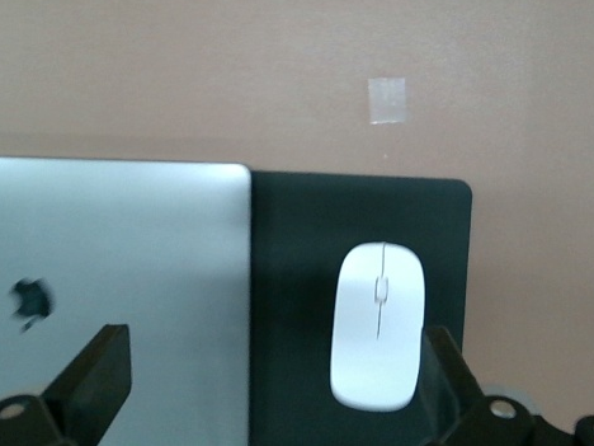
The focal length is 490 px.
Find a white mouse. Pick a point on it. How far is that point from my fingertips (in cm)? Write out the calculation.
Where the fingertips would meet: pixel (276, 337), depth ~ 16.4 cm
White mouse: pixel (381, 282), depth ~ 32.3 cm
Ahead = object depth - fingertip depth = 32.3 - 16.4 = 15.9 cm
Right of the fingertips ~ 5.9 cm
Down from the fingertips ~ 2.4 cm
Distance = sqrt(ahead**2 + right**2 + down**2) = sqrt(15.9**2 + 5.9**2 + 2.4**2) = 17.1 cm
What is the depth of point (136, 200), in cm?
33.4
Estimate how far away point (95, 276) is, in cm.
33.8
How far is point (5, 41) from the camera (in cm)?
34.7
